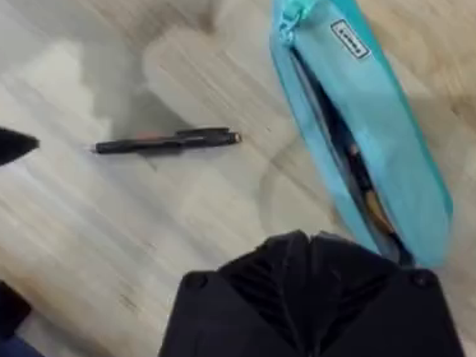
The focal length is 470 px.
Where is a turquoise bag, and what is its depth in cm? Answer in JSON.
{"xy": [357, 124], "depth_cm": 31.3}
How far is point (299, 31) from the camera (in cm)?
29.9
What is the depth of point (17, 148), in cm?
22.1
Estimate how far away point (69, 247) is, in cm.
45.3
